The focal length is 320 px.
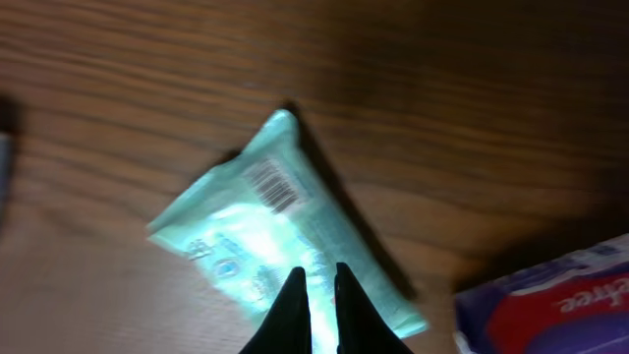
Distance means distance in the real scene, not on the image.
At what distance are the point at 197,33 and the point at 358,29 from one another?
3.06 inches

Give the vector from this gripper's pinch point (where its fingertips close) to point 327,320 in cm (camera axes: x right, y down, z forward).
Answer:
(0.7, 3.1, 4.9)

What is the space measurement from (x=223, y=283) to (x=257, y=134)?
74 mm

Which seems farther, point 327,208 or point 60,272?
point 60,272

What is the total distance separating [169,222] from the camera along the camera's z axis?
148 mm

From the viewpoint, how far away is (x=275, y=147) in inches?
5.56

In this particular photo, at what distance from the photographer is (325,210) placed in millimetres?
144

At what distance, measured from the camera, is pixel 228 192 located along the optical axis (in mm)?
140

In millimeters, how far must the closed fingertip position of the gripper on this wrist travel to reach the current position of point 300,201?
51

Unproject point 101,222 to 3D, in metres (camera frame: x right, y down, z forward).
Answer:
(-0.112, 0.025, 0.169)

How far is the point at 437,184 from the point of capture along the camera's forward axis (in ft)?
0.54

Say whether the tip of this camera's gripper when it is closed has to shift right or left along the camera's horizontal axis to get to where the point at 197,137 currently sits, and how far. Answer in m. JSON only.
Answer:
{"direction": "left", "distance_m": 0.058}

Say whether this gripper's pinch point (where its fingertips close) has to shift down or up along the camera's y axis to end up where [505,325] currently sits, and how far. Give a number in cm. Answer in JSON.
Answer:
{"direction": "down", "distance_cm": 3.1}

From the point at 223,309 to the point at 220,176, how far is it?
81mm

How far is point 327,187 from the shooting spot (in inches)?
6.48

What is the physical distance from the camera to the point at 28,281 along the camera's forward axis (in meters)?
0.17

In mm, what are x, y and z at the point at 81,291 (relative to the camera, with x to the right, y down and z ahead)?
(-128, 64, 175)

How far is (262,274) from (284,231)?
2.4cm

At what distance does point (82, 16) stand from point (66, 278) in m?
0.14

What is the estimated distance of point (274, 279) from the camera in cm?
14.5

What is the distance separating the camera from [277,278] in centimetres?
14.5

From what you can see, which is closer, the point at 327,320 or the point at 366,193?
the point at 327,320

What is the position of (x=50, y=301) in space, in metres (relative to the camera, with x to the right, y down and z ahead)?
(-0.146, 0.070, 0.176)

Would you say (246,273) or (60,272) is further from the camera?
(60,272)

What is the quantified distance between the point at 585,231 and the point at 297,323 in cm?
18.2
